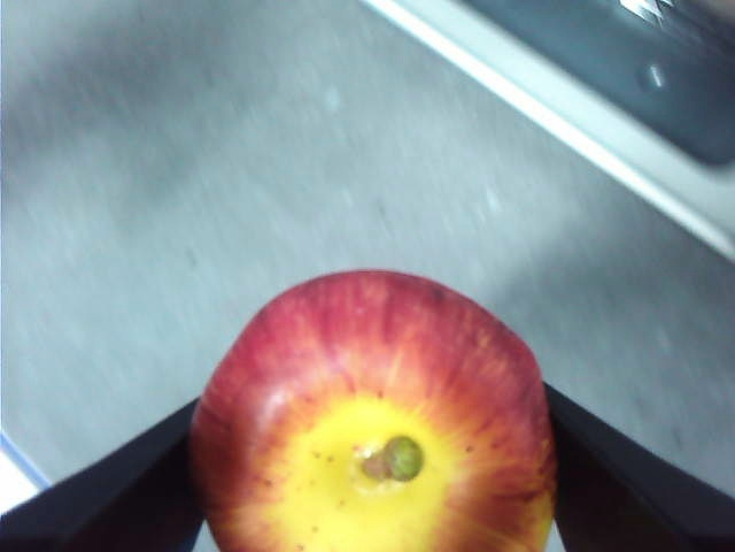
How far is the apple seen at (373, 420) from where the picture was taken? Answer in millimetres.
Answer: About 79 millimetres.
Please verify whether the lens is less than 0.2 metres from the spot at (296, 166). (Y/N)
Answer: N.
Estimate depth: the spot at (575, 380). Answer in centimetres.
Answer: About 29.0 centimetres.
